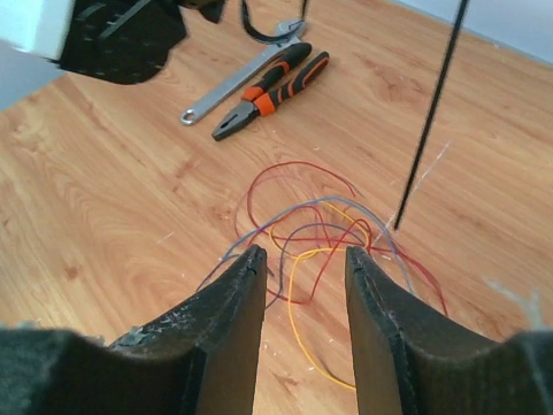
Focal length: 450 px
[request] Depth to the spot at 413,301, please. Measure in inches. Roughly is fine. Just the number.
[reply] 4
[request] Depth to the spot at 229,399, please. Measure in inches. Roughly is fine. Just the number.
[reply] 3
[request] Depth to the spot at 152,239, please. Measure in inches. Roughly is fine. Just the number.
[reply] 20
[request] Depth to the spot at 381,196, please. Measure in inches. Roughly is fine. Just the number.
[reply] 19
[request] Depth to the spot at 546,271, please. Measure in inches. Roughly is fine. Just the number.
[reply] 16
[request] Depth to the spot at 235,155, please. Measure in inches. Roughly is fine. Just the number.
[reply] 22
